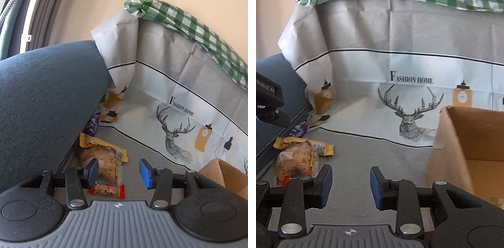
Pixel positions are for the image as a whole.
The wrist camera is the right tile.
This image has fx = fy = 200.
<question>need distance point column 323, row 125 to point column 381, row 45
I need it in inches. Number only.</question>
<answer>11.1</answer>
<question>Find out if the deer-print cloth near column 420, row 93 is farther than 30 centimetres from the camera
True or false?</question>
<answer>True.</answer>
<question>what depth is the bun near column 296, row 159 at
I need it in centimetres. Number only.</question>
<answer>32.0</answer>
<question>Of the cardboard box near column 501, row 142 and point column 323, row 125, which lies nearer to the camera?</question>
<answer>cardboard box near column 501, row 142</answer>
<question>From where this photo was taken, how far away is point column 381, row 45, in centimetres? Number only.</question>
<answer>54.6</answer>
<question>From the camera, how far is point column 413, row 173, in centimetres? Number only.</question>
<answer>36.1</answer>
